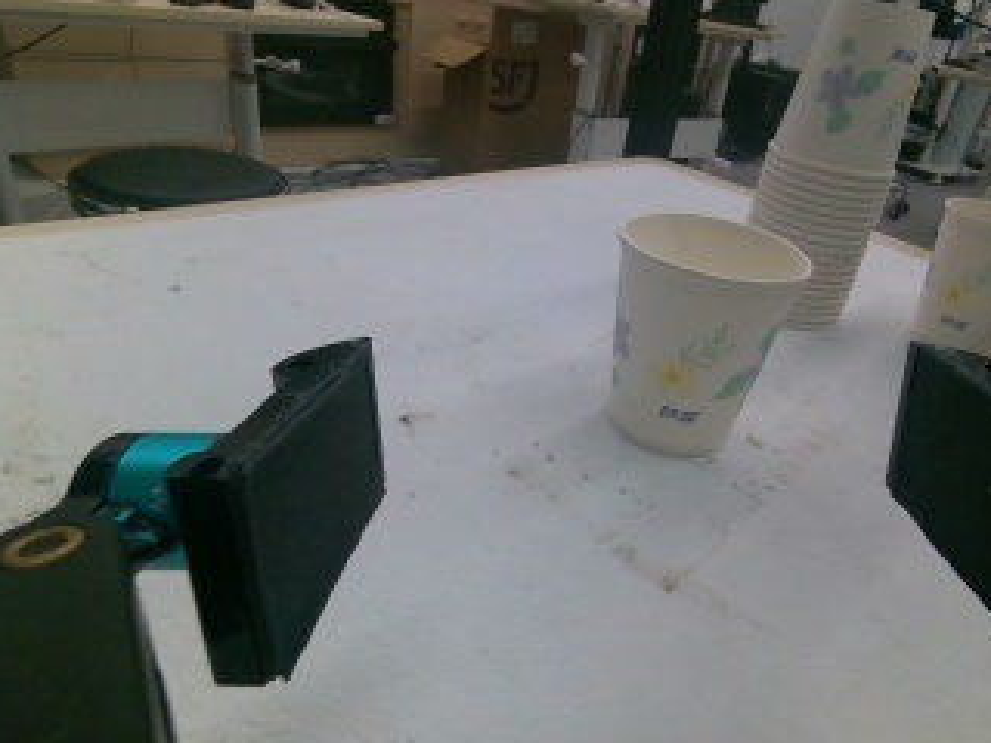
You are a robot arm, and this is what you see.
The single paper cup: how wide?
6.0 centimetres

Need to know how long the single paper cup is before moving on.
9.9 centimetres

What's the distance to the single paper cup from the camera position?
23.7 centimetres

